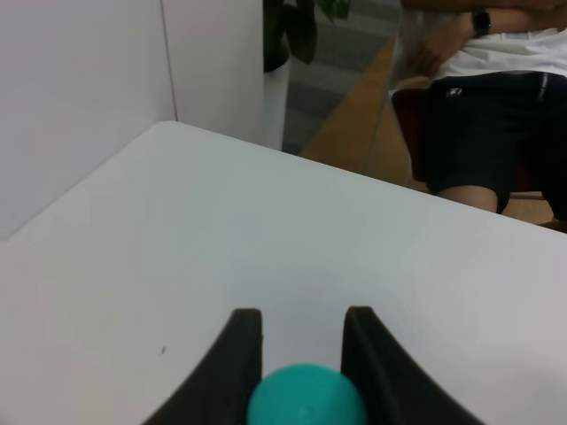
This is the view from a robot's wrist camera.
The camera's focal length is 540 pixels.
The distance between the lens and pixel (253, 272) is 53 cm.
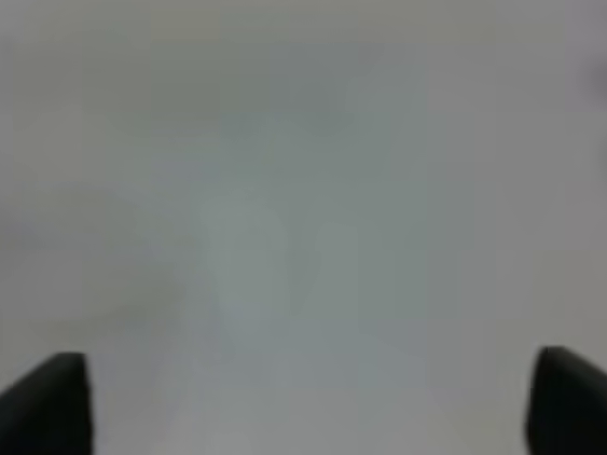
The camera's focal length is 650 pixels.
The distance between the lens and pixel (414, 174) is 28 cm.
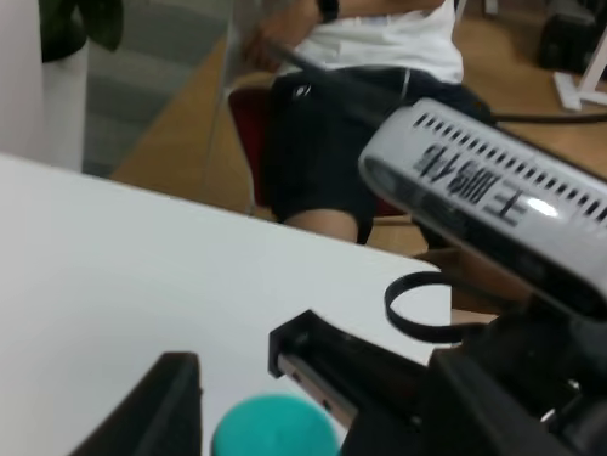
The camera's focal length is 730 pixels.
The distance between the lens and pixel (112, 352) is 52 cm.
